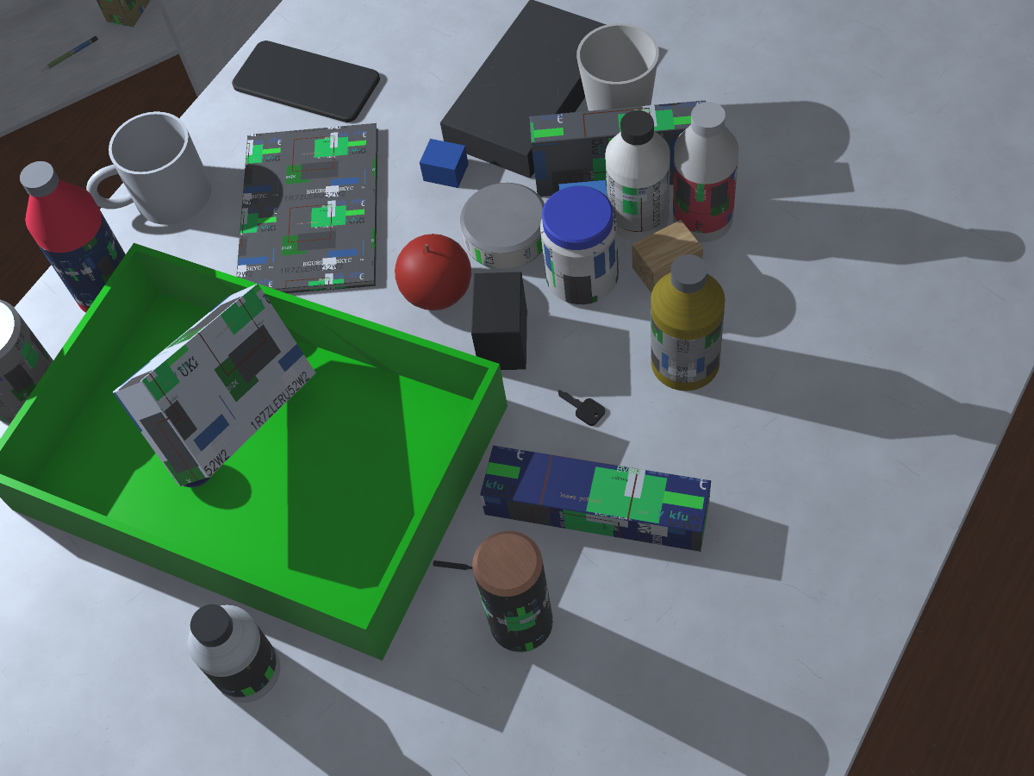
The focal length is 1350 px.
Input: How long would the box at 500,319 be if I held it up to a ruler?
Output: ~8.3 cm
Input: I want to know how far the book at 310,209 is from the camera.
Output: ~135.7 cm
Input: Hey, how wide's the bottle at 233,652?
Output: ~5.3 cm
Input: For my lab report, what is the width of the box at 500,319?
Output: ~4.9 cm
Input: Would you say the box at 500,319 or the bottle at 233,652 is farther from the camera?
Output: The box
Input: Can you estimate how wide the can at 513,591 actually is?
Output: ~5.0 cm
